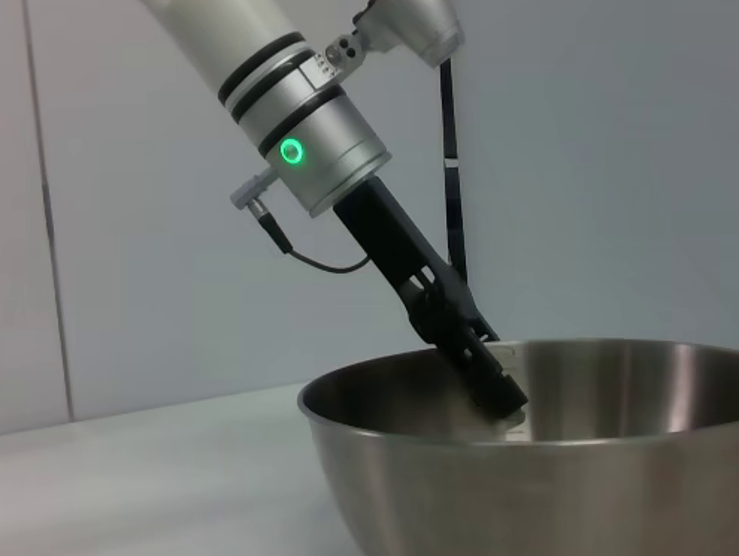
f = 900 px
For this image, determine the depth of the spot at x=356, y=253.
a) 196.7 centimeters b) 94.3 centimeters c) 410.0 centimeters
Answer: b
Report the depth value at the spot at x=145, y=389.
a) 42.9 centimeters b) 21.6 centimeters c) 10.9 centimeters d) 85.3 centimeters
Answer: d
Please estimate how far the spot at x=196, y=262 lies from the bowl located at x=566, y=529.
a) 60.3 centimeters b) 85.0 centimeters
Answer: a
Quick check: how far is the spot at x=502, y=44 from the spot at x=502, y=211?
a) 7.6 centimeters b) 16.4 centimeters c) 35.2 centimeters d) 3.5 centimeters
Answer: b
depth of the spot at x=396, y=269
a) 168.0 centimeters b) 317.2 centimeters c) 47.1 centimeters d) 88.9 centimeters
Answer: c
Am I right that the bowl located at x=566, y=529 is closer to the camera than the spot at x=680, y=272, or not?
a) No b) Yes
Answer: b
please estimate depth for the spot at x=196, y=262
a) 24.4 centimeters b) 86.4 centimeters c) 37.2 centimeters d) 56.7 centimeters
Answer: b
